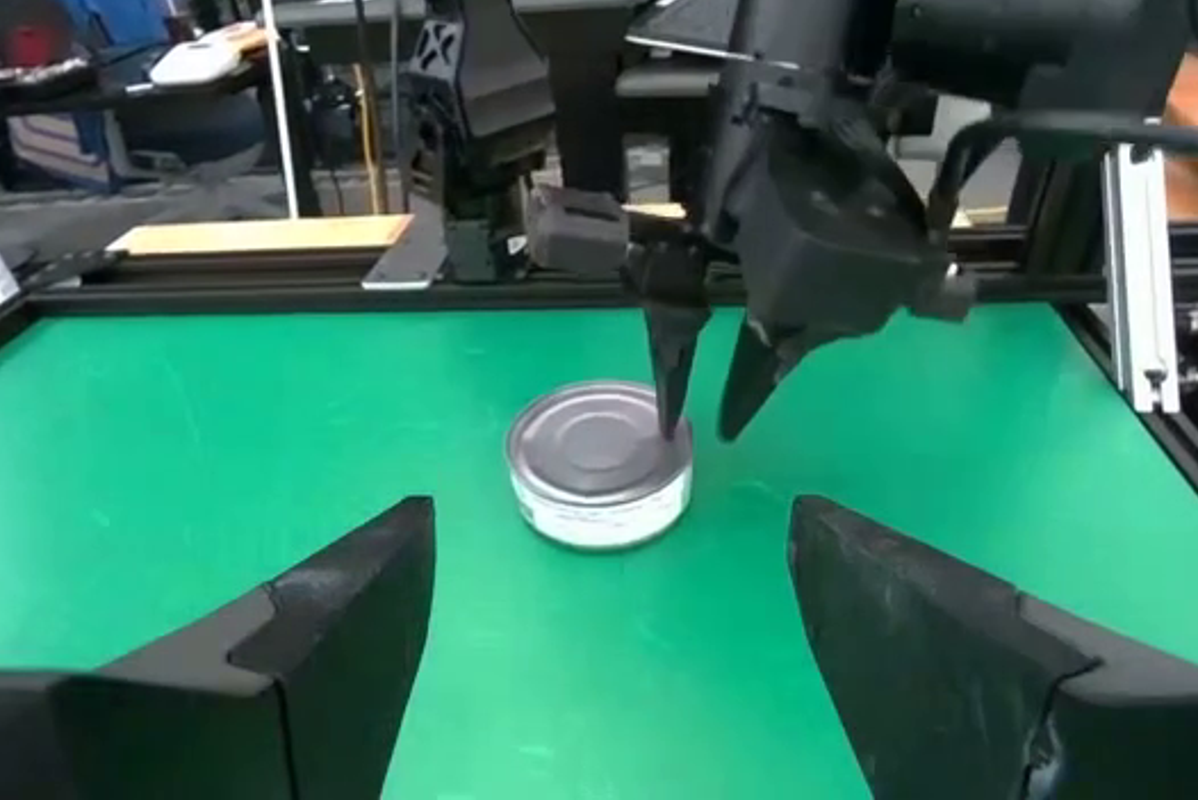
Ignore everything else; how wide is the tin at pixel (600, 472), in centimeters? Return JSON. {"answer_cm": 8.0}
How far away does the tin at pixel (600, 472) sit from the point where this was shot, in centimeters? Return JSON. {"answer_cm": 32.2}
